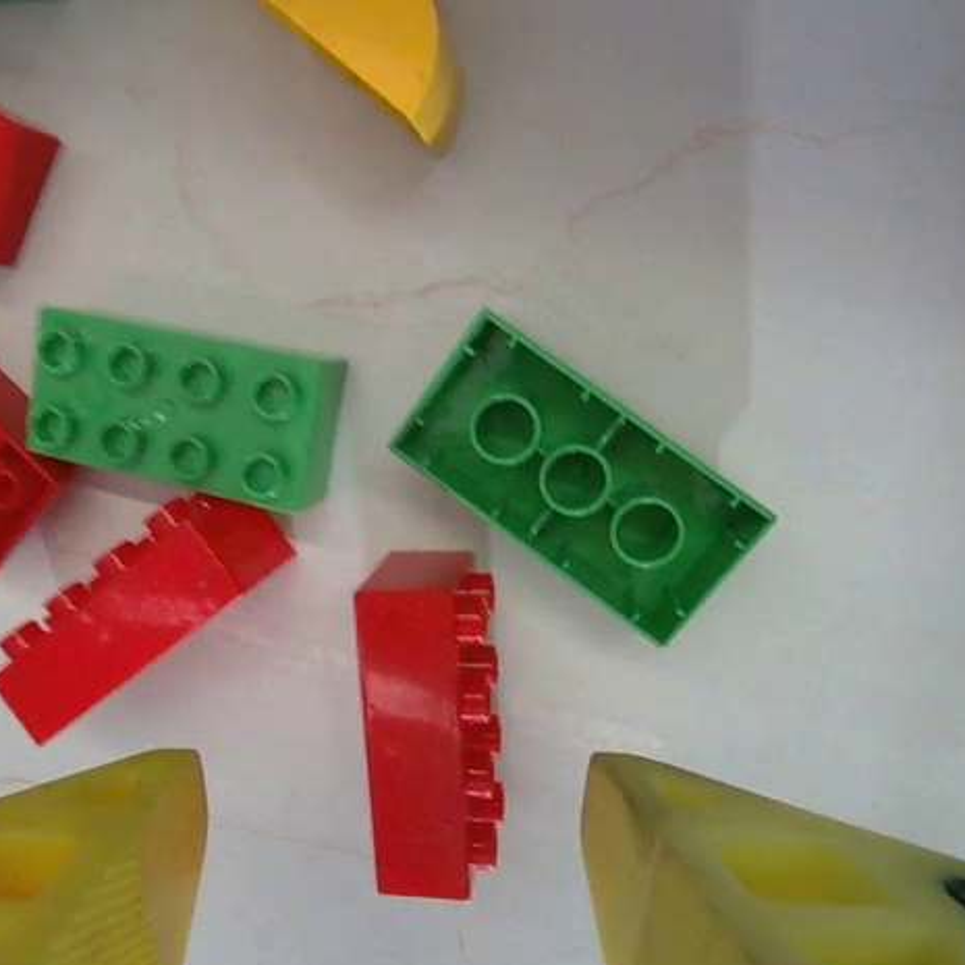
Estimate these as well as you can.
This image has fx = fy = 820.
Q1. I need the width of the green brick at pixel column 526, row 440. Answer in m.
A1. 0.031 m

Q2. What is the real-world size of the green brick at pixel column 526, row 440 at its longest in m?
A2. 0.062 m

